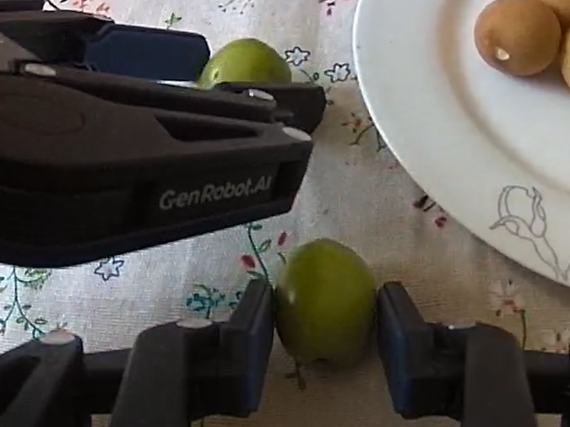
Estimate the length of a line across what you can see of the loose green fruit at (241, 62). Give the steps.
True size ~ 2.6 cm
Opposite edges: (208, 62), (287, 63)
Apparent size = sqrt((287 - 208)**2 + (63 - 62)**2) = 79 px
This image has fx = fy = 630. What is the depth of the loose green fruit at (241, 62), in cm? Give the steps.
Distance from the camera = focal length * true size / apparent size = 630 * 2.6 / 79 = 20.7 cm
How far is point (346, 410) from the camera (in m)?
0.16
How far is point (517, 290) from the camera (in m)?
0.17
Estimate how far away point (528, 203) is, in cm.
17.1
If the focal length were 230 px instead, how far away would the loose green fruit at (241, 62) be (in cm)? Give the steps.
Distance from the camera = focal length * true size / apparent size = 230 * 2.6 / 79 = 7.6 cm
